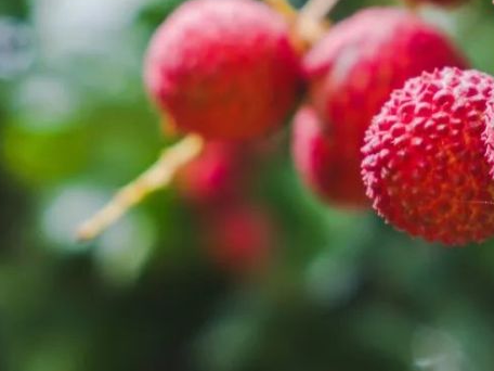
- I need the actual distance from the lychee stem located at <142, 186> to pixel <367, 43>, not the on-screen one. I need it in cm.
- 5.3 cm.
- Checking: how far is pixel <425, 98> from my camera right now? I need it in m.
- 0.303 m.
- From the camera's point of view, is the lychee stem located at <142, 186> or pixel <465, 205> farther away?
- The lychee stem located at <142, 186>.
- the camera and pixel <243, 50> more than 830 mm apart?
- No.
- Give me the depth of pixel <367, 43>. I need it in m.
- 0.366 m.
